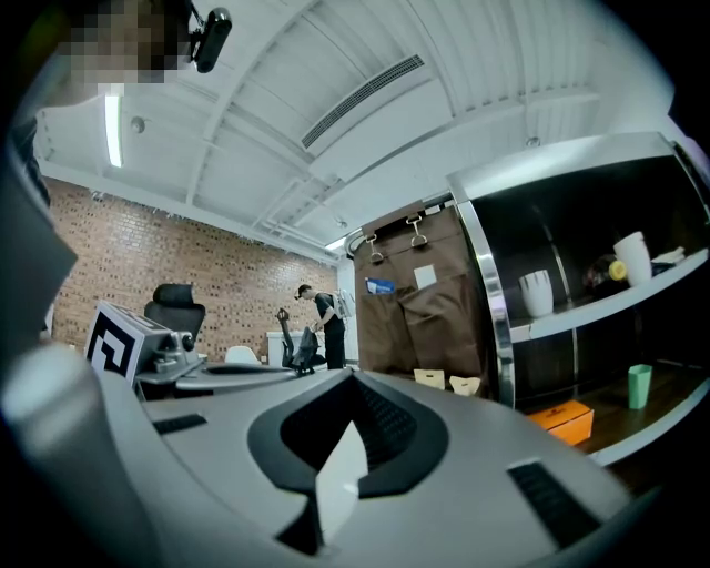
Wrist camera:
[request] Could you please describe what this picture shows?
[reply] The picture shows a fisheye view of a room with a brick-patterned wall, a white ceiling, office chairs, a person dressed in dark clothing in the background, a brown hanging fabric with pockets, and a shelving unit holding several items.
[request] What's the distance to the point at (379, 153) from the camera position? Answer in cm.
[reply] 164.5
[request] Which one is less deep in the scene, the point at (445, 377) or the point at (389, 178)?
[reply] point at (445, 377)
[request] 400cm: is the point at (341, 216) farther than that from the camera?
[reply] No
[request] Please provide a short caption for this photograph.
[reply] Wide-angle view of an indoor workspace
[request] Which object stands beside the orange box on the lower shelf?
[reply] A green cup stands beside the orange box.
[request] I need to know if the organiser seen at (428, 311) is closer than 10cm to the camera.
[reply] No
